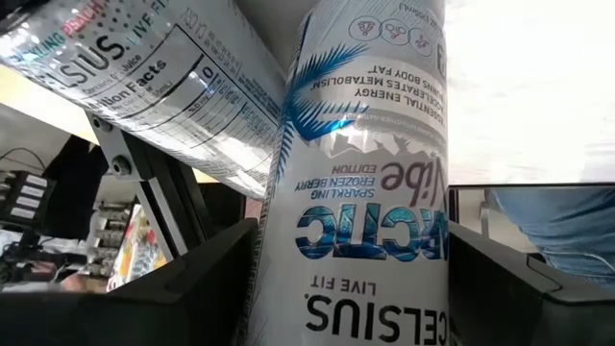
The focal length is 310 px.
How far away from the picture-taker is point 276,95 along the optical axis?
11.6 centimetres

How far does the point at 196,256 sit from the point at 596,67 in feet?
0.506

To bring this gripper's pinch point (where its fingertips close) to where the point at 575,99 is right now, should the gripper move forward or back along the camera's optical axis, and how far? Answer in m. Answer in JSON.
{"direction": "forward", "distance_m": 0.026}

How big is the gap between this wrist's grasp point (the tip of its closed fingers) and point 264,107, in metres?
0.051

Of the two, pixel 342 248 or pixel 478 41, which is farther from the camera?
pixel 478 41

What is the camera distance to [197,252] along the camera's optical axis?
7.7 cm

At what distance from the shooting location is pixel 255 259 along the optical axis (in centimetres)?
8.5

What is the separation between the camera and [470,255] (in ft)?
0.260

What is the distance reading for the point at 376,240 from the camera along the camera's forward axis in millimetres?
71

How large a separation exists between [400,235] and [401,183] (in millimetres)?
13

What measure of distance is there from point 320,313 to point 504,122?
14.5cm

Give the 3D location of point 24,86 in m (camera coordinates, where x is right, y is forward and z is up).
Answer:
(-0.184, 0.198, 0.057)

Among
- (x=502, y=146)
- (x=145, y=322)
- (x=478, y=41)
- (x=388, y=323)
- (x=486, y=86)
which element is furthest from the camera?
(x=502, y=146)

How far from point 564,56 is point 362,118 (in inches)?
3.66

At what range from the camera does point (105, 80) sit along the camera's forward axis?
0.079 meters

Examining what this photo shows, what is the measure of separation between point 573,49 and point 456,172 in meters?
0.127

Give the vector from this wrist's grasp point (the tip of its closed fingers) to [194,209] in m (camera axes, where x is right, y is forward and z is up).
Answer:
(-0.068, 0.047, 0.003)

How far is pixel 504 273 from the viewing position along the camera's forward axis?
0.222ft

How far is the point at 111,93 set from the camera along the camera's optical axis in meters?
0.083

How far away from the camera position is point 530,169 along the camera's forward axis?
20.9cm

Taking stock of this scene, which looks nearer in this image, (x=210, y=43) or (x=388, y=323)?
(x=388, y=323)

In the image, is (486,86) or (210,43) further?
(486,86)

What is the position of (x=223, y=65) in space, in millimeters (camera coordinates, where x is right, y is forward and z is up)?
(-26, 94, 34)

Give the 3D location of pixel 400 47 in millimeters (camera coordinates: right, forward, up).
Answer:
(24, 84, 35)

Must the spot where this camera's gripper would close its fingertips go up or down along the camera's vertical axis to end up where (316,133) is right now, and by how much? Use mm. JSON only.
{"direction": "up", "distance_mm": 30}

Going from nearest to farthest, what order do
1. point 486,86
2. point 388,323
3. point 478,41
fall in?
point 388,323 → point 478,41 → point 486,86
